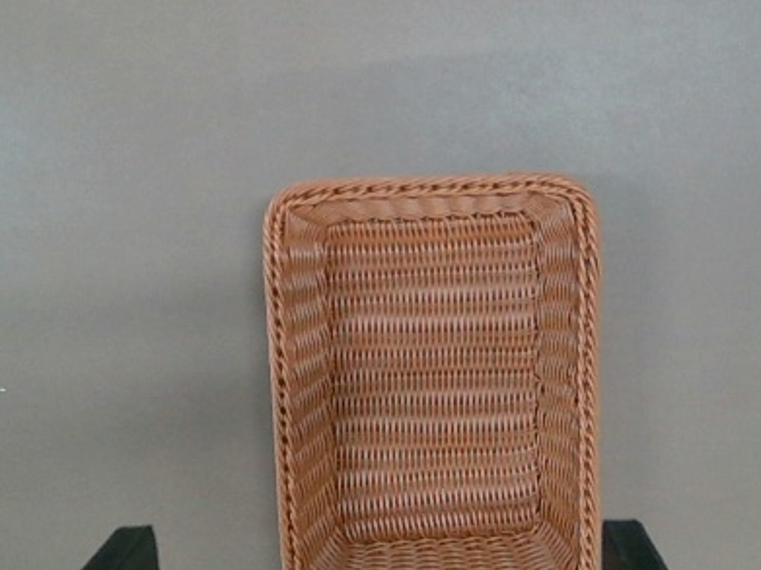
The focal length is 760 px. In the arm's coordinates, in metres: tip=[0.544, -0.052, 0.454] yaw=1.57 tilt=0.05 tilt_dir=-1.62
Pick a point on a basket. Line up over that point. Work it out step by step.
Basket: at (433, 302)
Where the gripper would land: (439, 273)
Gap right in the picture ~ -0.005 m
Gap up in the picture ~ -0.024 m
Picture right, in the arm's axes = (cos(yaw), sin(yaw)) = (cos(1.57), sin(1.57)) = (0.001, 1.000)
Picture up, in the arm's axes = (-sin(yaw), cos(yaw)) = (-1.000, 0.001)
Move = gap right * picture right + gap up * picture up = -0.005 * (0.001, 1.000) + (-0.024) * (-1.000, 0.001) = (0.024, -0.005) m
Goal = tip + move = (0.544, -0.052) + (0.024, -0.005) = (0.568, -0.057) m
Distance to move = sqrt(0.024**2 + (-0.005)**2) = 0.025 m
Lined up already (within 0.02 m)? 0.025 >= 0.02, so no
